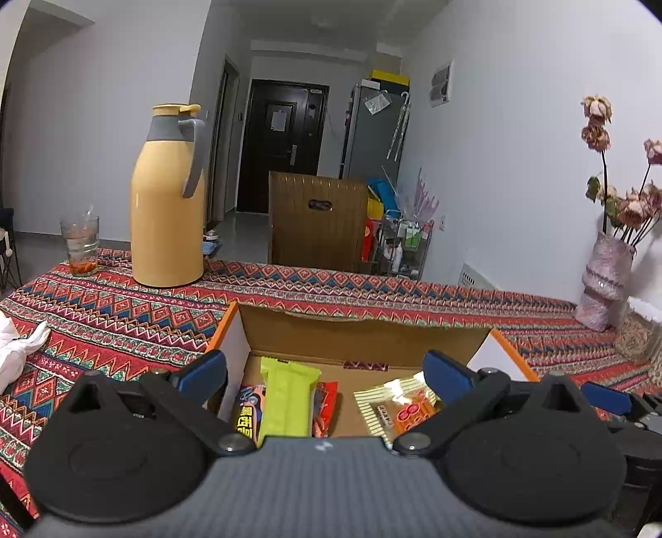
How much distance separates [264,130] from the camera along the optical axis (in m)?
4.358

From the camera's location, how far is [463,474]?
1.78 inches

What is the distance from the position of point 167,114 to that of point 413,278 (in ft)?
6.686

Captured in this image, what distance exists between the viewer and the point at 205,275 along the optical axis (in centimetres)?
56.7

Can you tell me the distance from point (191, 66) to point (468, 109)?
7.315 feet

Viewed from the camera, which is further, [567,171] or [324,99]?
[324,99]

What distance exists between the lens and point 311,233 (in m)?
1.155

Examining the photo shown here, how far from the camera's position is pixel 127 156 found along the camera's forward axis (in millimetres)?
2255

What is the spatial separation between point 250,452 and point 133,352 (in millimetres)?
347

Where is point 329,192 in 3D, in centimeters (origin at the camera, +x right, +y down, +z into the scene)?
(1.5, -32.5, 116.5)

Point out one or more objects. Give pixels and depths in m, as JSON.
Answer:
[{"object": "striped packet", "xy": [393, 408], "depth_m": 0.304}, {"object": "cardboard box", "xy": [352, 331], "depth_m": 0.357}, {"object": "green snack bar", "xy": [288, 399], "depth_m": 0.234}]

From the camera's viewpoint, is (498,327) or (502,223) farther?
(502,223)

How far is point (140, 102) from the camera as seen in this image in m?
2.080

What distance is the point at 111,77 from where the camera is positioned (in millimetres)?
1911

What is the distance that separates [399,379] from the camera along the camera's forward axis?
33.4 cm

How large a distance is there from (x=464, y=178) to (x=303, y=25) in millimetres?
3159

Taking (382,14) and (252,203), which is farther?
(252,203)

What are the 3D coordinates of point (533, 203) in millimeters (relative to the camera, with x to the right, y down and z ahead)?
(850, -298, 1028)
